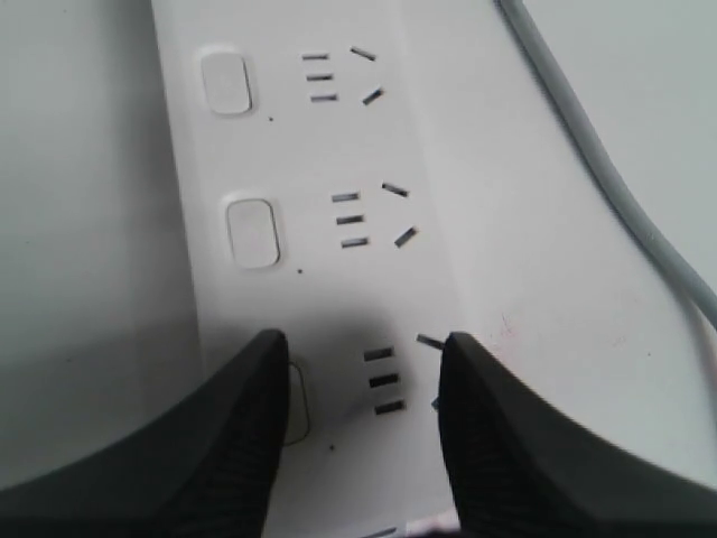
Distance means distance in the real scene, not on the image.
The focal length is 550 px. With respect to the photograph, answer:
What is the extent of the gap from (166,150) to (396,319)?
0.279ft

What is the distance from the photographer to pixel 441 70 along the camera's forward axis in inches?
7.90

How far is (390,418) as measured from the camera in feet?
0.443

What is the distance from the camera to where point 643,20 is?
0.230 m

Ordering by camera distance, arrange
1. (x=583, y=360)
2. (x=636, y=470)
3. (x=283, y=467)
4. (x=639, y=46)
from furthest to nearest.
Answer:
(x=639, y=46) → (x=583, y=360) → (x=283, y=467) → (x=636, y=470)

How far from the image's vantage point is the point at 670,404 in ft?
0.627

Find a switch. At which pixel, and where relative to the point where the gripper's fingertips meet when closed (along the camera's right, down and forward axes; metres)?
(297, 407), offset (-0.016, 0.004, 0.009)

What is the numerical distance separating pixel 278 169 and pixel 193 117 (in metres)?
0.025

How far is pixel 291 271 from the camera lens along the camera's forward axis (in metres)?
0.137

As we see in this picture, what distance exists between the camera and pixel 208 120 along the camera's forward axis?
141mm

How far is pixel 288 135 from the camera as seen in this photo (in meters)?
0.146

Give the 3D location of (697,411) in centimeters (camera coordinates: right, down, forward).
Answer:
(11.8, 5.8, 19.3)

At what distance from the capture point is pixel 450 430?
10.8cm

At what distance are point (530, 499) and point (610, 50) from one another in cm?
20.6

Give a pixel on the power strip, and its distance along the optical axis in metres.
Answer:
(337, 281), 0.140 metres

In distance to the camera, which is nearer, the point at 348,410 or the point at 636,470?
the point at 636,470

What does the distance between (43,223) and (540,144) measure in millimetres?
164

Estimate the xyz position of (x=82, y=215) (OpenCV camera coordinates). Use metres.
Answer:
(-0.077, -0.008, 0.156)

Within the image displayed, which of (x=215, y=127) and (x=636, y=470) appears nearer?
(x=636, y=470)
